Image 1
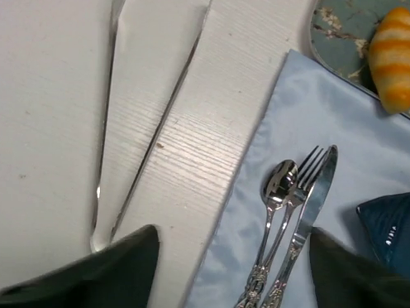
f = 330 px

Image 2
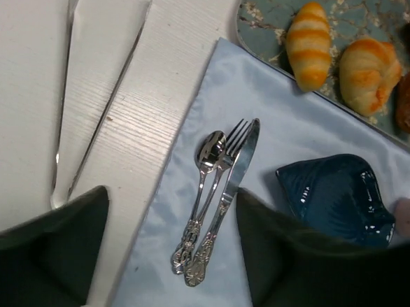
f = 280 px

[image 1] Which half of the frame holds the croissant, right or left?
right
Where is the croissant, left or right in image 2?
right
